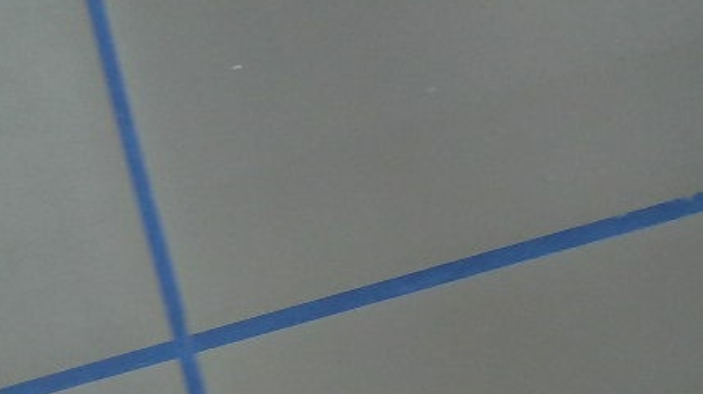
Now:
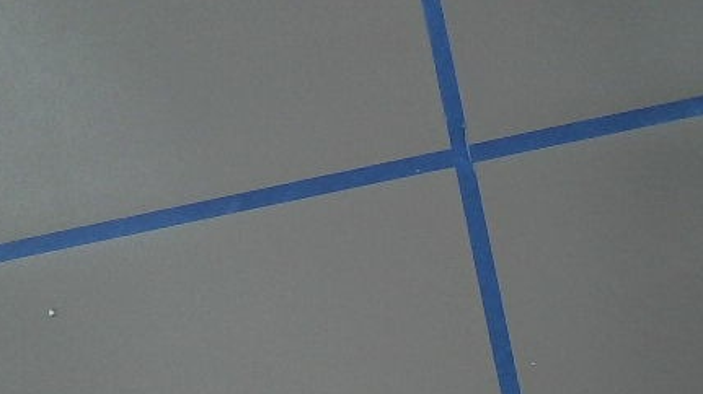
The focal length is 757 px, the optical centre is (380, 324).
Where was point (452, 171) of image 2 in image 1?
[176, 362]
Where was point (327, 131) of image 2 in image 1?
[56, 328]
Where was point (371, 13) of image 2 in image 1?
[91, 210]
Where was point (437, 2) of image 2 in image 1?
[153, 195]
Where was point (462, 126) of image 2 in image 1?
[182, 317]
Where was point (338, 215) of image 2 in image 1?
out of view
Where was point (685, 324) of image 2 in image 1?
out of view
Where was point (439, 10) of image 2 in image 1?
[155, 203]
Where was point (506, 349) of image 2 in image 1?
out of view
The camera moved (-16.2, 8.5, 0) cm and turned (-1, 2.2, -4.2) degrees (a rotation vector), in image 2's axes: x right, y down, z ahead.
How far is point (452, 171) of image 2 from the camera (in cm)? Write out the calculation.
Match in image 1: (176, 362)
Lens distortion: small
Without the rotation = (176, 362) rotated by (1, -2.2, 4.2) degrees = (143, 333)
Parallax in x = 143 - 452 = -309 px
Pixels from centre = 143 - 380 = -237 px
Depth = (focal length · move right - pixels from centre · move ahead) / parallax = (757 · (-16.2) - (-237) · 0) / (-309) = (-12263.4 - 0) / (-309) = -12263.4 / (-309) = 39.7 cm
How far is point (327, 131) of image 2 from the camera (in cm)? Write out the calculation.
Match in image 1: (56, 328)
Lens distortion: small
Without the rotation = (56, 328) rotated by (1, -2.2, 4.2) degrees = (22, 290)
Parallax in x = 22 - 327 = -305 px
Pixels from centre = 22 - 380 = -358 px
Depth = (focal length · move right - pixels from centre · move ahead) / parallax = (757 · (-16.2) - (-358) · 0) / (-305) = (-12263.4 - 0) / (-305) = -12263.4 / (-305) = 40.2 cm
